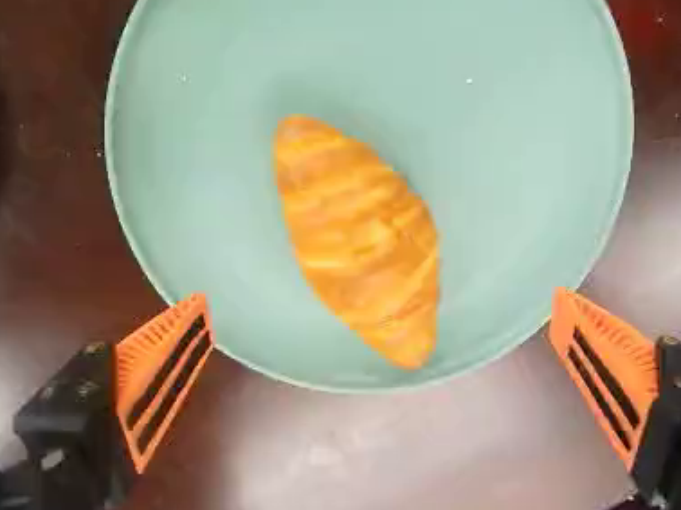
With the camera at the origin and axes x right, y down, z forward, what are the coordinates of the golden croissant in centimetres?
-0.8, 0.7, 19.2
